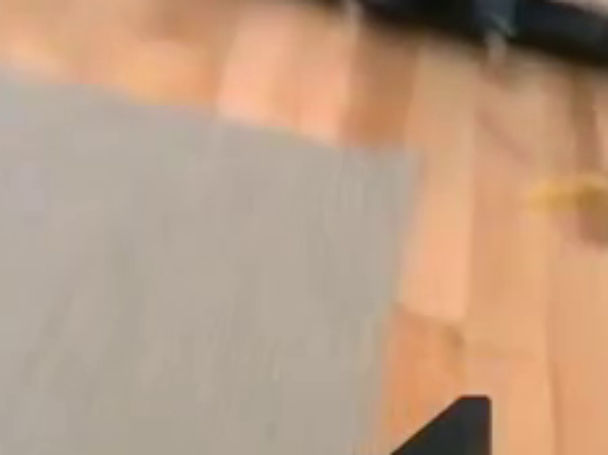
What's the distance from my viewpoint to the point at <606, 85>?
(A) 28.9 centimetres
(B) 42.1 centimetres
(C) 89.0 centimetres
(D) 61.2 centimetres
(D)
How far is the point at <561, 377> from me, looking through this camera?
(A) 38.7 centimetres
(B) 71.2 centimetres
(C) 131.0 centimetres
(A)
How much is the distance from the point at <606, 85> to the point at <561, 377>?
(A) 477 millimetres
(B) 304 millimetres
(B)
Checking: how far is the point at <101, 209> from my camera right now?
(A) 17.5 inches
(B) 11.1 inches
(A)
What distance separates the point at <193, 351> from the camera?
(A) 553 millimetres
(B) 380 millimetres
(B)
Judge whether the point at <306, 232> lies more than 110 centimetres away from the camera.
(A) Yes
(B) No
(B)
